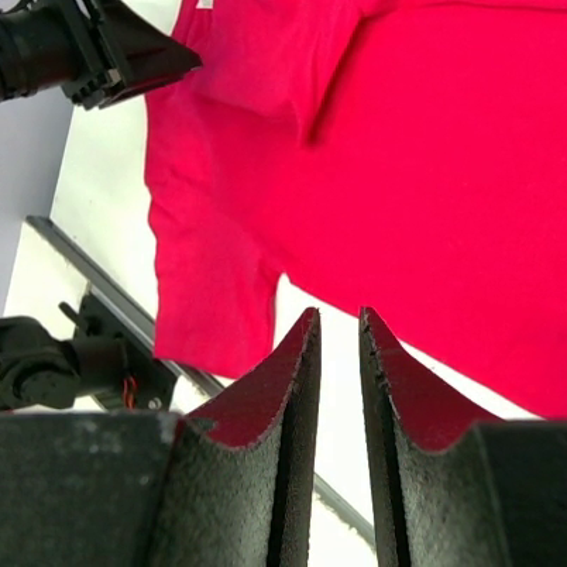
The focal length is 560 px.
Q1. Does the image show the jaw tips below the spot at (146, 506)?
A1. No.

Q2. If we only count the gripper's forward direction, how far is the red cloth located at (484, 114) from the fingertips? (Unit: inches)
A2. 8.6 inches.

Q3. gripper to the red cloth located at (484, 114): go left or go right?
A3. Right.

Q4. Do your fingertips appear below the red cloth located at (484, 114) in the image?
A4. Yes.

